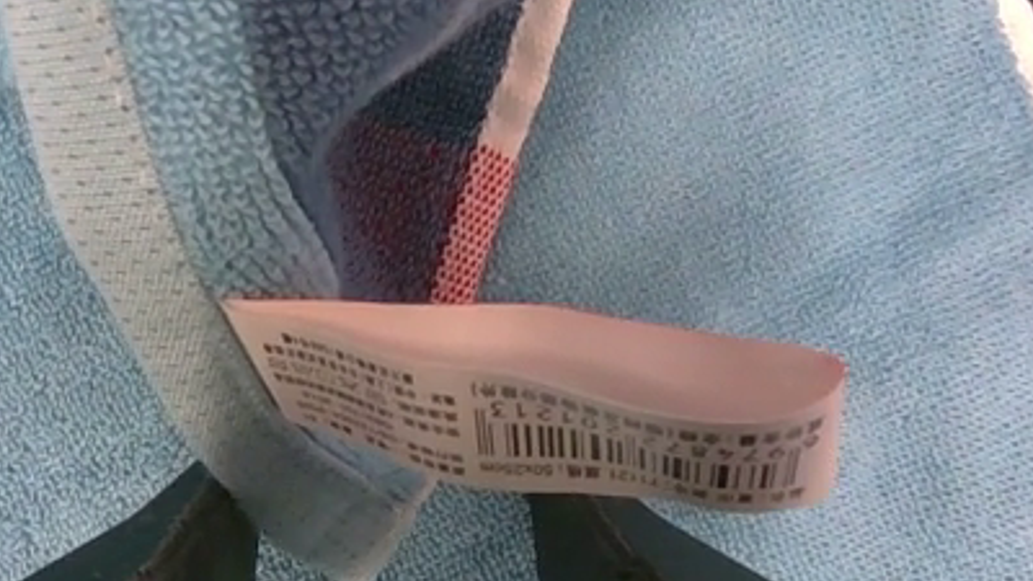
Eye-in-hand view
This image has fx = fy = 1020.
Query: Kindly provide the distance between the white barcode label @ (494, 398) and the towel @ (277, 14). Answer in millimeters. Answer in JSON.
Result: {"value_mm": 36}
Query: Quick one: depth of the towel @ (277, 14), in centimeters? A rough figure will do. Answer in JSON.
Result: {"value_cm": 8}
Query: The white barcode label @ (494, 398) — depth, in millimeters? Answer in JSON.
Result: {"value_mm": 84}
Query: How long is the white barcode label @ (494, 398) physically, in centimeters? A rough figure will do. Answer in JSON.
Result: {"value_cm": 5}
